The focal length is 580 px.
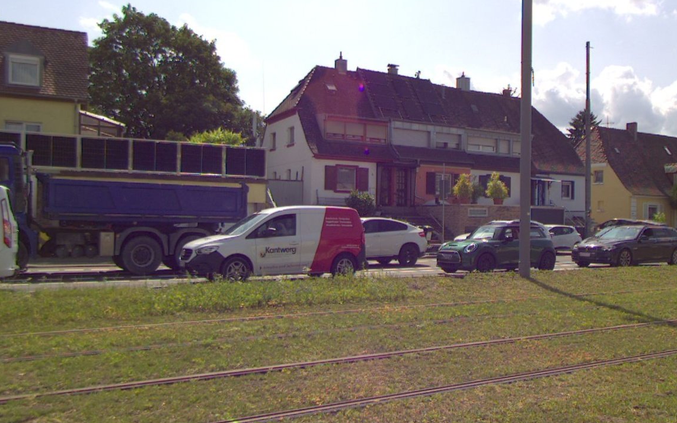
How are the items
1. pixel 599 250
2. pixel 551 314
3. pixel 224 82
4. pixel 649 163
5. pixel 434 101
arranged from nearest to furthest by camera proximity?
pixel 551 314 < pixel 599 250 < pixel 434 101 < pixel 224 82 < pixel 649 163

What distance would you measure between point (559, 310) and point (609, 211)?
4199 centimetres

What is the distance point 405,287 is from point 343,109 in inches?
939

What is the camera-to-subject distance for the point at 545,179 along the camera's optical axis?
4162cm

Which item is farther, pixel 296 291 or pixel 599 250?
pixel 599 250

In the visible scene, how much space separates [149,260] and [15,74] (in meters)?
15.2

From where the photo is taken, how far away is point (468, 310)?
9.36 m

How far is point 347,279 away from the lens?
1201 centimetres

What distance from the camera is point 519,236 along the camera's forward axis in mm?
15127

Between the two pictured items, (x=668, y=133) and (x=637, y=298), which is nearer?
(x=637, y=298)

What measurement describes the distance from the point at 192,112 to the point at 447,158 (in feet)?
57.2

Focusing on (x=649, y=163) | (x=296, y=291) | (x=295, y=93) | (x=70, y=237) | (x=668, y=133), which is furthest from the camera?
(x=668, y=133)

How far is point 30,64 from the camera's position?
1052 inches

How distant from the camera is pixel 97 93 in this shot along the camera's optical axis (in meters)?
41.3

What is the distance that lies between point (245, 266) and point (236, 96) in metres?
34.5

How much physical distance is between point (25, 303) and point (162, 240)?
294 inches

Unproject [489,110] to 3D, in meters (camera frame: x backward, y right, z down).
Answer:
(-43.28, 11.39, -7.31)

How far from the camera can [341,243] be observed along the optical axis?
1425cm

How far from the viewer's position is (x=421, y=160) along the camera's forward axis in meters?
36.7

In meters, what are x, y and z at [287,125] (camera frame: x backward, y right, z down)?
(-36.23, -3.09, -5.08)

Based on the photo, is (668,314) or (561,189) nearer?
(668,314)

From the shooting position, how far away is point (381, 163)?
35.9 metres

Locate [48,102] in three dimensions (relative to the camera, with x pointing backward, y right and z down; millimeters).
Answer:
(-26737, -12843, -4642)
